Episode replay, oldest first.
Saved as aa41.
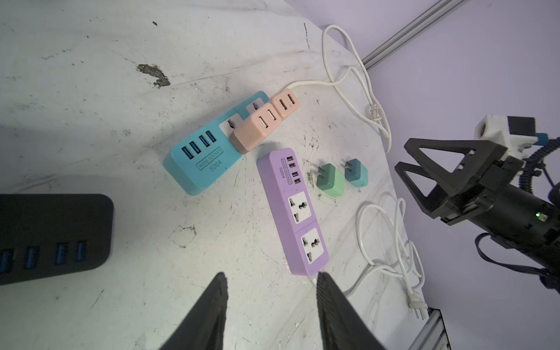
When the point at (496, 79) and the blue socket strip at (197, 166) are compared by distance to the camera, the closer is the blue socket strip at (197, 166).
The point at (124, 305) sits 15.9 cm from the camera.
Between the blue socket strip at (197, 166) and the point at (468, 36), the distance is 72.7 cm.
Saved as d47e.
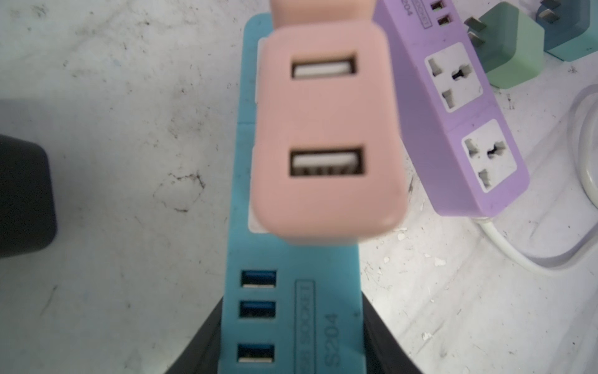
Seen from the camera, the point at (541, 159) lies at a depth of 18.3 cm.
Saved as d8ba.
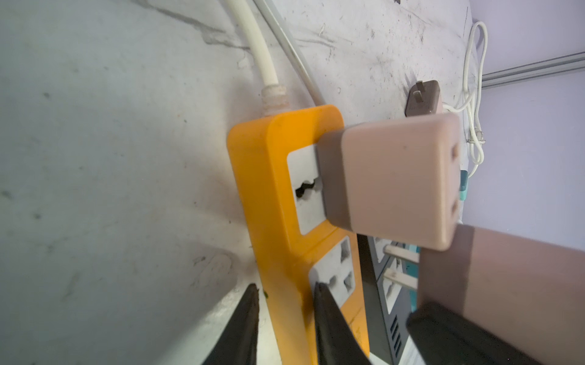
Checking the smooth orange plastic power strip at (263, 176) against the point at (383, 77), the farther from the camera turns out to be the point at (383, 77).
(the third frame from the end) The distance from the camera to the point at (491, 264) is 45.9 cm.
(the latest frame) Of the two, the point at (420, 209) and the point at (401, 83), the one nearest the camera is the point at (420, 209).
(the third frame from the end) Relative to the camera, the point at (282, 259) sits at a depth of 26.3 cm.
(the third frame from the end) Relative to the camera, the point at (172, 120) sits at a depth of 22.1 cm.
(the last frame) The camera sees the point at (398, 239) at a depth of 7.3 cm.
